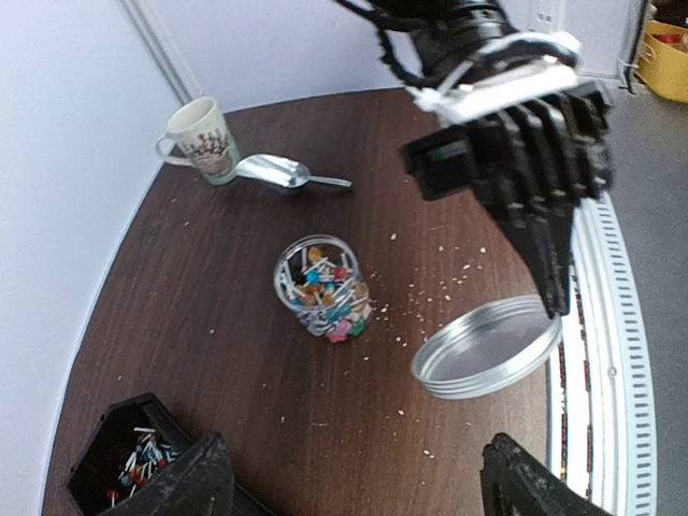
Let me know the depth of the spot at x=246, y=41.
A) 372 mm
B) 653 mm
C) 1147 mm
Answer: B
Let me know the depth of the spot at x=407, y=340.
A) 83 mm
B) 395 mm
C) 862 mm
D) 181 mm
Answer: B
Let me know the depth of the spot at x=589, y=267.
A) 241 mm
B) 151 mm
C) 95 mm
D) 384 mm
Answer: D
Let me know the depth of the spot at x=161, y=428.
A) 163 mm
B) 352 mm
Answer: B
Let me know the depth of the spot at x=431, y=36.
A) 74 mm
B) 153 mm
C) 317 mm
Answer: B
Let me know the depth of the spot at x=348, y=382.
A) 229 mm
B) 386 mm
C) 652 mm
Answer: B
